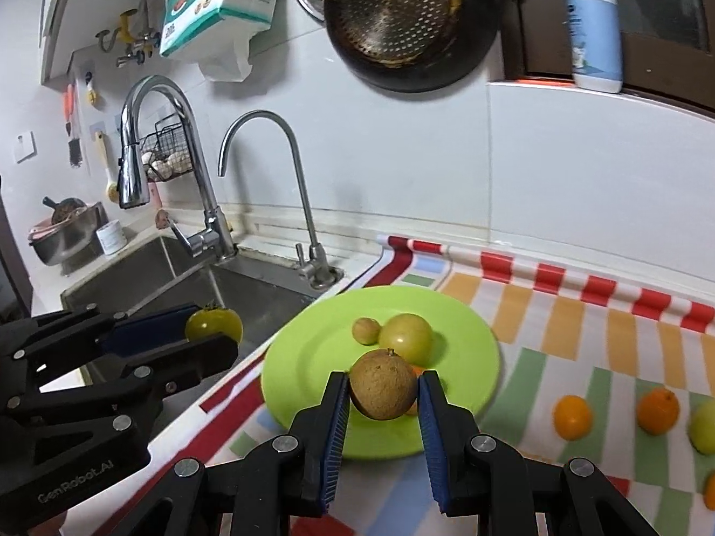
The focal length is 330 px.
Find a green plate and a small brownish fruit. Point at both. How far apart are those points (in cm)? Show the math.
Green plate: pixel (316, 344), depth ~ 33.9 cm
Small brownish fruit: pixel (382, 378), depth ~ 10.8 cm
Gap in the image plane ~ 7.4 cm
Depth gap = 33.9 - 10.8 = 23.1 cm
Total distance = sqrt(gap in the image plane**2 + depth gap**2) = sqrt(7.4**2 + 23.1**2) = 24.3 cm
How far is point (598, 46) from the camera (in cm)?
21.9
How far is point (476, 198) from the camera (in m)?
0.40
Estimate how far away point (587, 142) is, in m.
0.28
